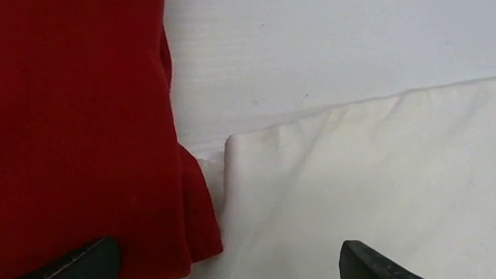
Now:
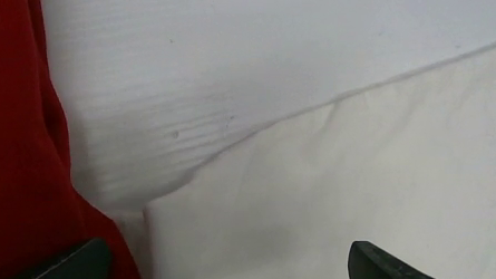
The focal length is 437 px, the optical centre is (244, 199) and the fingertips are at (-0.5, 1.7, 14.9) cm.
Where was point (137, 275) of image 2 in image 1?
[210, 205]
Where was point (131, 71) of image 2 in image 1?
[229, 46]
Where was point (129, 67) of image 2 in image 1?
[228, 43]
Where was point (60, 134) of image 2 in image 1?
[168, 70]
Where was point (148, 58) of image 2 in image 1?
[244, 37]
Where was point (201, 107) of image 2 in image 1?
[281, 83]
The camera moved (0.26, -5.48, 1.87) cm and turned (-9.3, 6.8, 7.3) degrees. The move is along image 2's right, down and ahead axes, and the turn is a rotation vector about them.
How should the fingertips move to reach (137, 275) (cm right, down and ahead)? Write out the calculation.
In image 1: (210, 205)
Lens distortion: small
With the camera's turn undone = (210, 205) rotated by (9.3, -6.8, -7.3) degrees = (153, 141)
Disparity in y = 141 − 275 = -134 px
Pixels from centre = 141 − 199 = -58 px
Depth = (focal length × move down − pixels from centre × move ahead) ÷ disparity = (437 × (-5.48) − (-58) × 1.87) ÷ (-134) = (-2394.76 − (-108.46)) ÷ (-134) = -2286.3 ÷ (-134) = 17.1 cm
Right of the camera = (x − centre x) × depth ÷ focal length = (137 − 244) × 17.1 ÷ 437 = -4.2 cm
Down from the camera = (y − centre y) × depth ÷ focal length = (275 − 199) × 17.1 ÷ 437 = 3.0 cm
Offset = (right, down, depth) − fingertips = (-4.2, 3.0, 17.1) − (-0.5, 1.7, 14.9) = (-3.7, 1.3, 2.2) cm
Would closing now pinch that exact spot? no
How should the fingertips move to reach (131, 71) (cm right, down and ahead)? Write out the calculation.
In image 1: (229, 46)
Lens distortion: small
With the camera's turn undone = (229, 46) rotated by (9.3, -6.8, -7.3) degrees = (148, -35)
Disparity in y = -35 − 71 = -106 px
Pixels from centre = -35 − 199 = -234 px
Depth = (focal length × move down − pixels from centre × move ahead) ÷ disparity = (437 × (-5.48) − (-234) × 1.87) ÷ (-106) = (-2394.76 − (-437.58)) ÷ (-106) = -1957.18 ÷ (-106) = 18.5 cm
Right of the camera = (x − centre x) × depth ÷ focal length = (131 − 244) × 18.5 ÷ 437 = -4.8 cm
Down from the camera = (y − centre y) × depth ÷ focal length = (71 − 199) × 18.5 ÷ 437 = -5.4 cm
Offset = (right, down, depth) − fingertips = (-4.8, -5.4, 18.5) − (-0.5, 1.7, 14.9) = (-4.3, -7.1, 3.6) cm
Would closing now pinch that exact spot? no
